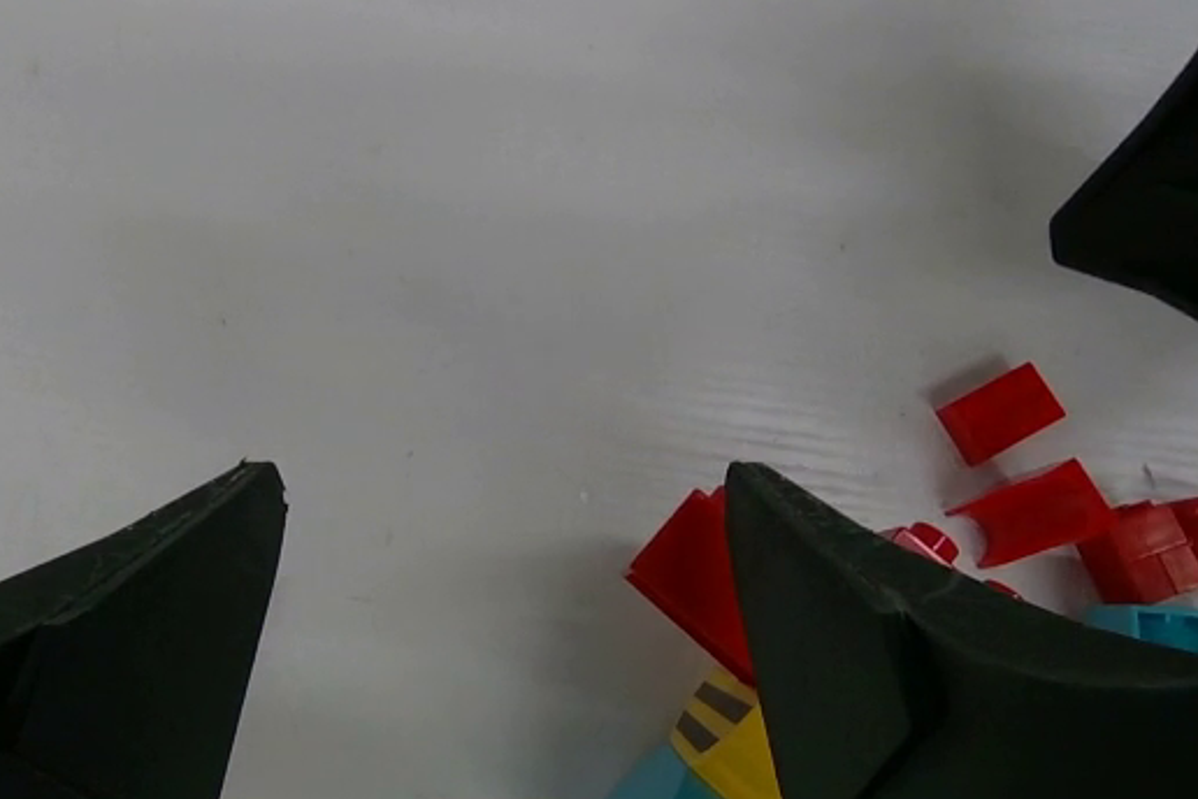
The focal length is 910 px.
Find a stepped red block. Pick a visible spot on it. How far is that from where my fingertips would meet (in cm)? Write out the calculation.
Where the fingertips would meet: at (495, 481), depth ≈ 14.9 cm
Stepped red block: at (1018, 405), depth ≈ 21.8 cm
Ahead = object depth − fingertip depth = 21.8 − 14.9 = 6.9 cm
Right of the fingertips ≈ 12.4 cm
Down from the fingertips ≈ -1.1 cm
Distance = √(ahead² + right² + down²) = √(6.9² + 12.4² + (-1.1)²) = 14.2 cm
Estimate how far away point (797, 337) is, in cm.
23.3
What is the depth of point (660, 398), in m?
0.231
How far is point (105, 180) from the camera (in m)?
0.253
